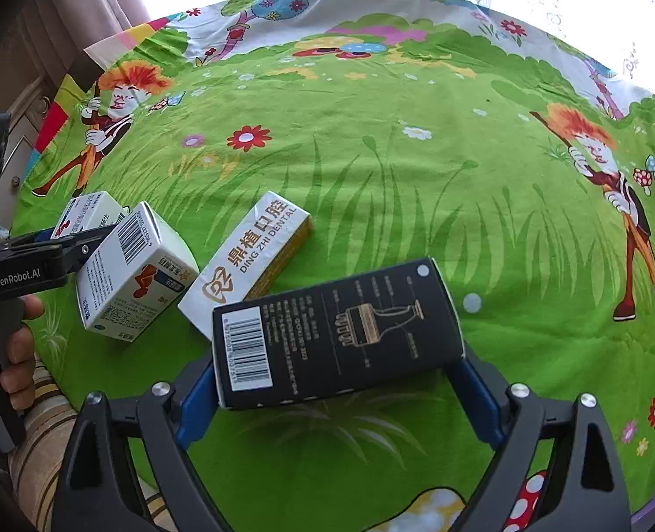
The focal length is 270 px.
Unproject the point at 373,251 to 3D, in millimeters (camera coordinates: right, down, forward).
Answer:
(23, -7, 136)

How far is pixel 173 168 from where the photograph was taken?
0.187 metres

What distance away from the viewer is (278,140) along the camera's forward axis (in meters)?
0.181

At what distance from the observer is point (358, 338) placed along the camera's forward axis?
83 mm

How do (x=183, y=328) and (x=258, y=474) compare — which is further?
(x=183, y=328)

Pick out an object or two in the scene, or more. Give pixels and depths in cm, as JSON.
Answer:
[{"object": "barcode", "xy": [134, 237], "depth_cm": 11.2}, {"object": "counter", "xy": [382, 138], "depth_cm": 17.0}, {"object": "black box", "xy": [338, 332], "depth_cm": 8.4}]

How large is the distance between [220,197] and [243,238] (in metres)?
0.056

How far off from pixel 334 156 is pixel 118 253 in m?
0.142

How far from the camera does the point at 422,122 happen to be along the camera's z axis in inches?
6.88

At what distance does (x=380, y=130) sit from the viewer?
6.85 inches

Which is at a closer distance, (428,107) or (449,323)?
(449,323)

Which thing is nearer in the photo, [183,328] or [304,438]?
[304,438]

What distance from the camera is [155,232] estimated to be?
0.365 feet

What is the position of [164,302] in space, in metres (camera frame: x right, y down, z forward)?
(-0.093, 0.021, 0.133)

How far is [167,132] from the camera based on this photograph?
0.215 m

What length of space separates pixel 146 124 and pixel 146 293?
0.815 feet

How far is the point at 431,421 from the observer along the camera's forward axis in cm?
10.0

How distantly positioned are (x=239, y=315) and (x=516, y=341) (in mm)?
127
